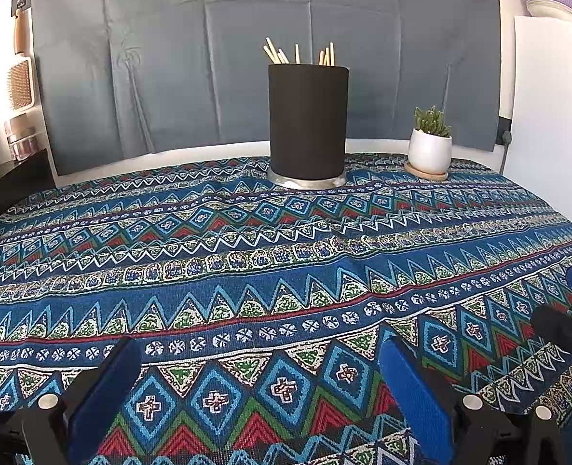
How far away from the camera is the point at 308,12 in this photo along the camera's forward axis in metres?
0.482

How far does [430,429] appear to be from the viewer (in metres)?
0.064

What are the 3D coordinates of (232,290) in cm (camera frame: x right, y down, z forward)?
(-3.9, 4.3, 21.4)

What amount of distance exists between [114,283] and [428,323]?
24.4 centimetres

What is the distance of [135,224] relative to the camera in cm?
30.4

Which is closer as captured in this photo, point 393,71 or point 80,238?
point 80,238

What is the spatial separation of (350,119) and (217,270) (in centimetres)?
51.7

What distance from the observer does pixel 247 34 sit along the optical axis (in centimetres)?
48.4

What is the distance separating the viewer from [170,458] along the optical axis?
102 mm

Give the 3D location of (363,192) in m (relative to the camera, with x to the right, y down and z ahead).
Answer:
(0.104, -0.054, 0.385)

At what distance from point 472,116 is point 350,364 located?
0.813 metres

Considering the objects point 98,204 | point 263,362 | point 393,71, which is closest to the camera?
point 263,362

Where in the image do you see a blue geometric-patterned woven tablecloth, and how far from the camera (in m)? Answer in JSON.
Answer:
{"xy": [260, 269], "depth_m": 0.237}

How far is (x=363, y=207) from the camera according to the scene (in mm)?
348

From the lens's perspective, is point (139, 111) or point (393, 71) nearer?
point (139, 111)

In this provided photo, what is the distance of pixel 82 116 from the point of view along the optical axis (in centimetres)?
48.1

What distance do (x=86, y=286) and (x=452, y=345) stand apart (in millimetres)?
285

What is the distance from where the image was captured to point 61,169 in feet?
1.701

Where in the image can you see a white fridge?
(568, 134)
